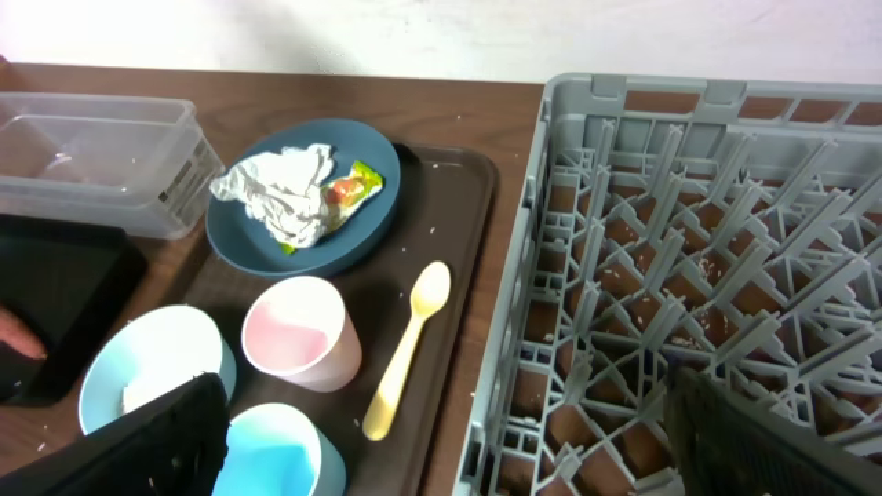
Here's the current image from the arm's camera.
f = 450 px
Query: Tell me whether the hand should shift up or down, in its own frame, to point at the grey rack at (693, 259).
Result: down
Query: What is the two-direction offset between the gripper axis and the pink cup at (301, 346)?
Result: left by 11.2 centimetres and down by 15.4 centimetres
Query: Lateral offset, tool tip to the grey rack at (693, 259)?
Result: right by 21.9 centimetres
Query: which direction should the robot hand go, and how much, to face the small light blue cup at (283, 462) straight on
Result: left by 11.7 centimetres and down by 21.7 centimetres
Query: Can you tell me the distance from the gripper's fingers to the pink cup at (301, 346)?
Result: about 29.4 centimetres
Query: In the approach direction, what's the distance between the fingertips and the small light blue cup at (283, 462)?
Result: about 16.5 centimetres
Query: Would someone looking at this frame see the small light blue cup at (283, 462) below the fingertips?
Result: yes
